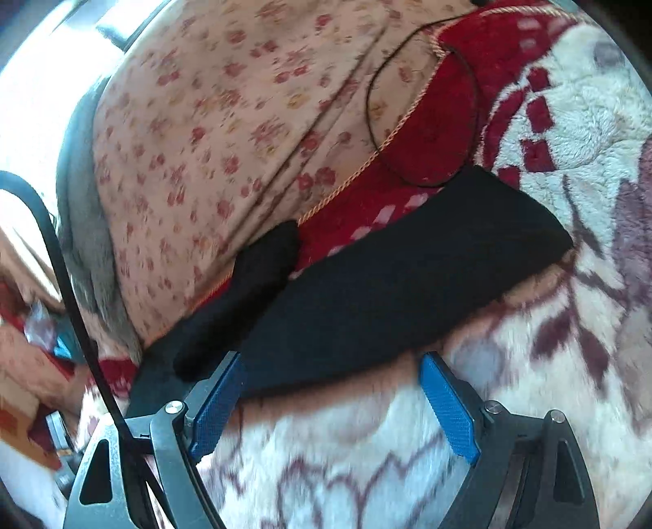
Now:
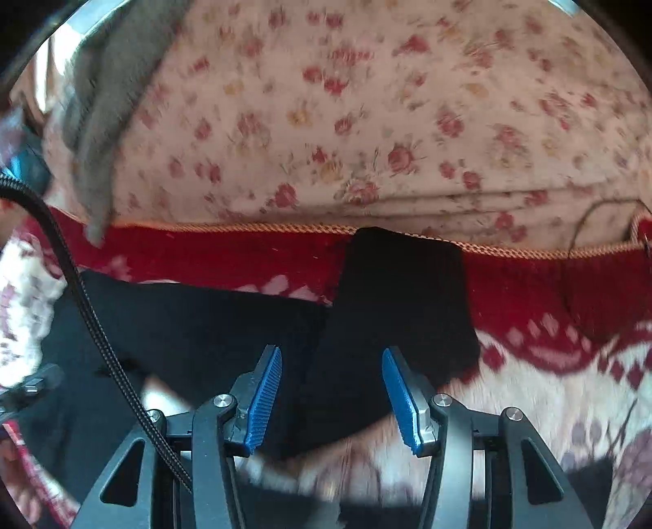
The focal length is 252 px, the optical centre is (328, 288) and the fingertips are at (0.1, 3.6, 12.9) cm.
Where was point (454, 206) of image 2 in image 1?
[263, 207]
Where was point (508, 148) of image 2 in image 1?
[267, 139]
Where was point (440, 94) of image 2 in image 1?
[218, 151]
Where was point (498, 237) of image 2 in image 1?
[316, 192]
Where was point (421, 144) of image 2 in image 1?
[225, 190]
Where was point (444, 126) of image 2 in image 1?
[228, 170]
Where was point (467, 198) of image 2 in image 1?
[264, 196]
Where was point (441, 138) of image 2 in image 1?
[230, 178]
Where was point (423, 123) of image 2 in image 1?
[219, 180]
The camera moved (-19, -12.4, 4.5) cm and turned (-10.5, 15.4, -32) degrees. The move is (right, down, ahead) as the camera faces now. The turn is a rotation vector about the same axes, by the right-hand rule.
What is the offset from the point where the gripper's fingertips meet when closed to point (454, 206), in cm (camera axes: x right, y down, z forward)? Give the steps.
Match in image 1: (263, 207)
Lens distortion: too large to triangulate
Estimated depth ≈ 21.0 cm
Right of the camera ≈ 12.1 cm
Down from the camera ≈ -7.8 cm
Offset = (right, down, depth) - fingertips = (12.1, -7.8, 21.0) - (0.1, 3.6, 12.9) = (12.0, -11.4, 8.1) cm
If I closed now, would that point be between the fingertips? no
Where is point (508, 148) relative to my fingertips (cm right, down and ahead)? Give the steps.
Match in image 1: (267, 139)
Lens distortion: too large to triangulate
Estimated depth ≈ 16.9 cm
Right of the camera ≈ 17.5 cm
Down from the camera ≈ -13.7 cm
Offset = (right, down, depth) - fingertips = (17.5, -13.7, 16.9) - (0.1, 3.6, 12.9) = (17.4, -17.3, 4.0) cm
If I closed now, would that point be between the fingertips? no
